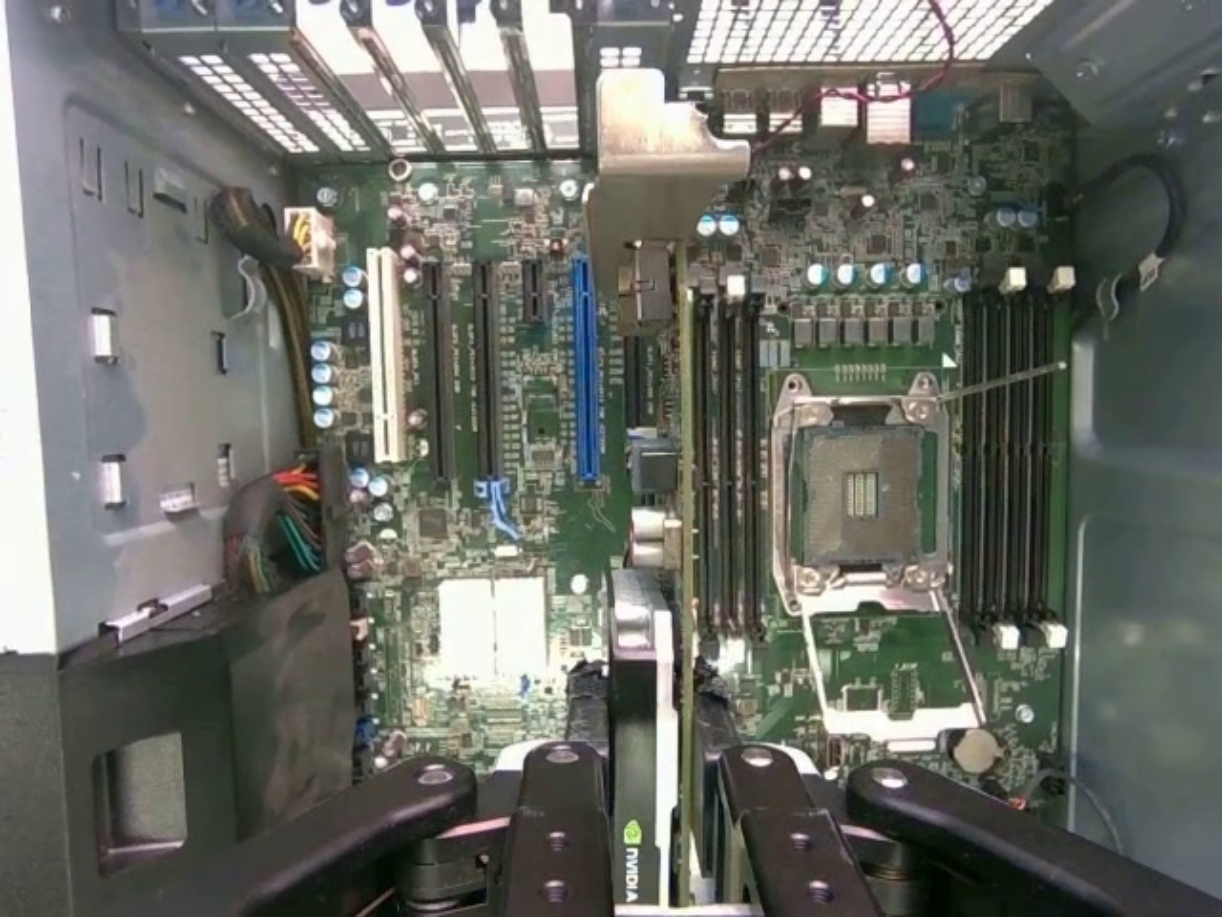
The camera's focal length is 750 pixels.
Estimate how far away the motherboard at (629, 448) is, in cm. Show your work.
True size ≈ 30.5 cm
Opposite edges: (344, 448), (1062, 448)
Size in pixels = 1062 - 344 = 718 px
Distance from the camera = focal length × true size / size in pixels = 750 × 30.5 / 718 = 31.9 cm
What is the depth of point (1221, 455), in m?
0.246
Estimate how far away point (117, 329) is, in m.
0.201
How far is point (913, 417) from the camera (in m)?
0.314
